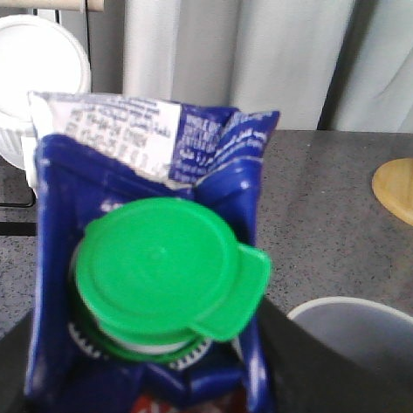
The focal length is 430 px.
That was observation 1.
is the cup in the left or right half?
right
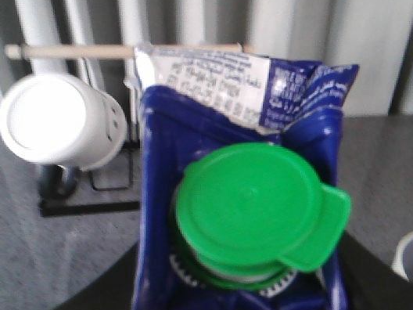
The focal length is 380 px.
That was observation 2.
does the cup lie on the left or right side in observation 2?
left
